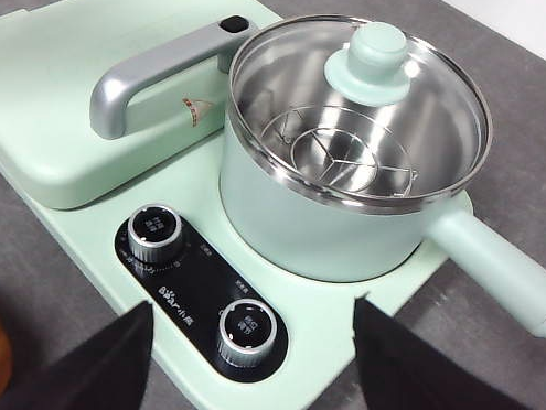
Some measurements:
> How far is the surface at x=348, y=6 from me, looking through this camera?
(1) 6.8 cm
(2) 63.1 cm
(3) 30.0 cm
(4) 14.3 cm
2
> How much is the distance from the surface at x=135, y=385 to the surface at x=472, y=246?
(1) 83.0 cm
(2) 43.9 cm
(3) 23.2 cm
3
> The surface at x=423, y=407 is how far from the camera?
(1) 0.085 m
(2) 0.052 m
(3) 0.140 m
1
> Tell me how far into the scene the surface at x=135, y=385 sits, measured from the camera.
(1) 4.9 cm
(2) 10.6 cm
2
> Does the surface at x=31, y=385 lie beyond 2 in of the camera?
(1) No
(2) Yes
2
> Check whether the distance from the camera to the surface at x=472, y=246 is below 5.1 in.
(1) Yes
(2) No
2
